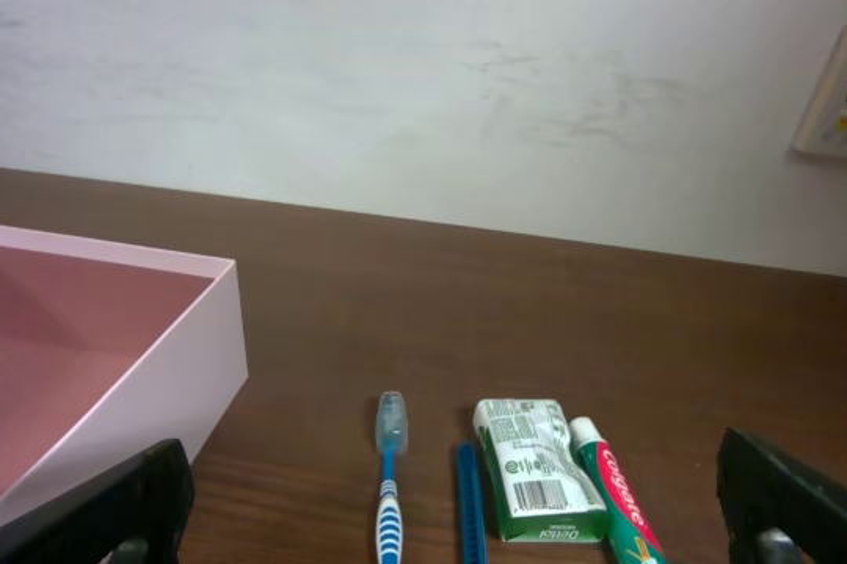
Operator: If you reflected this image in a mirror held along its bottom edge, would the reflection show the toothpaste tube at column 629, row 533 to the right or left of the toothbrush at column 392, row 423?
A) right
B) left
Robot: A)
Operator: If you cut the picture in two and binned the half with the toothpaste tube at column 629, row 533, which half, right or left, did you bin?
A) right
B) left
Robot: A)
